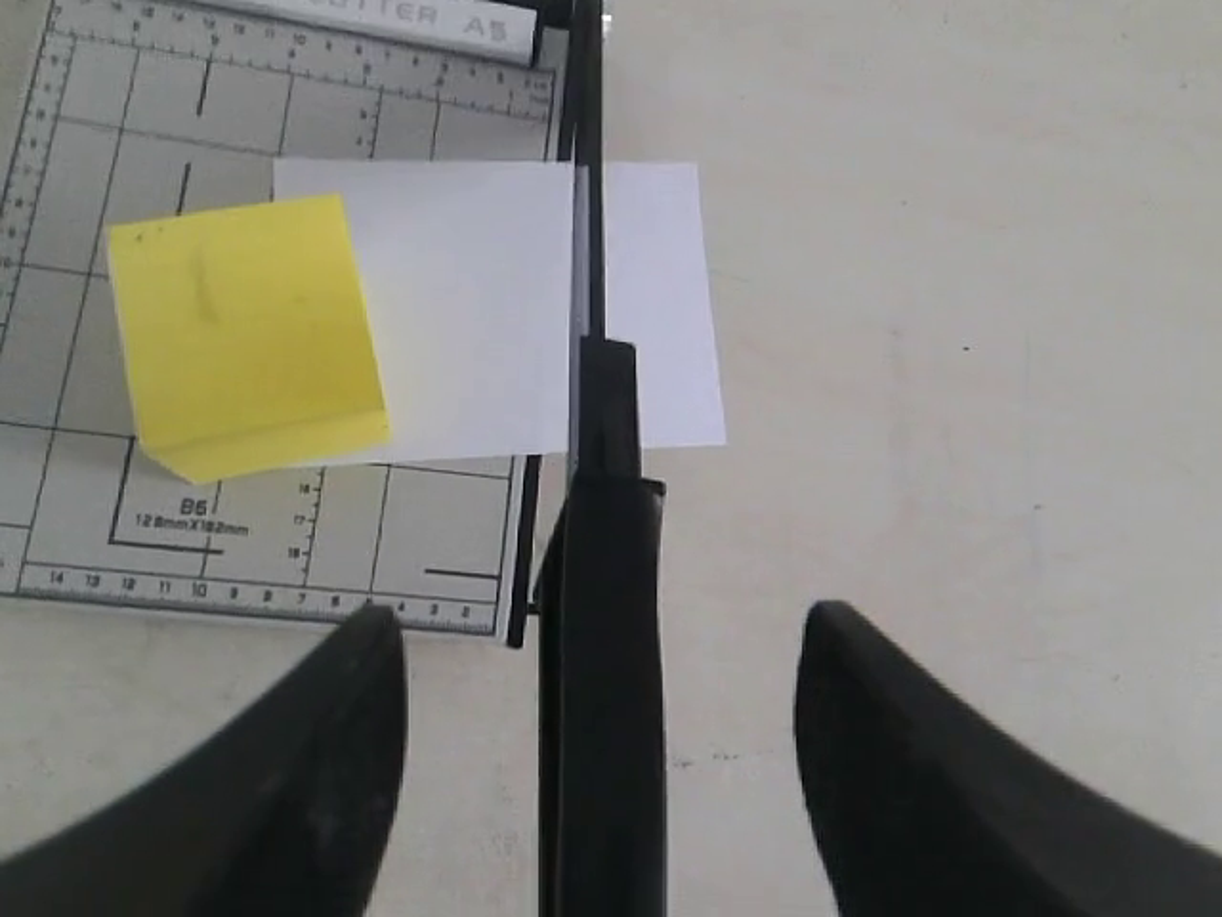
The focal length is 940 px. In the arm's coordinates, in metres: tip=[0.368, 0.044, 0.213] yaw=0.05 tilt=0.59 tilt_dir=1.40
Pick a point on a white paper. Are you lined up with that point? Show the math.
White paper: at (464, 243)
Spot straight below the gripper: (555, 652)
Offset right in the picture ~ -0.019 m
Offset up in the picture ~ 0.133 m
Picture right, in the arm's axes = (cos(yaw), sin(yaw)) = (cos(0.05), sin(0.05)) = (0.999, 0.050)
Picture up, in the arm's axes = (-sin(yaw), cos(yaw)) = (-0.050, 0.999)
Move = offset right * picture right + offset up * picture up = -0.019 * (0.999, 0.050) + 0.133 * (-0.050, 0.999) = (-0.026, 0.132) m
New position = tip + move = (0.368, 0.044) + (-0.026, 0.132) = (0.342, 0.176) m
Distance to move = sqrt((-0.026)**2 + 0.132**2) = 0.135 m
Lined up (within 0.02 m)? 0.135 >= 0.02, so no
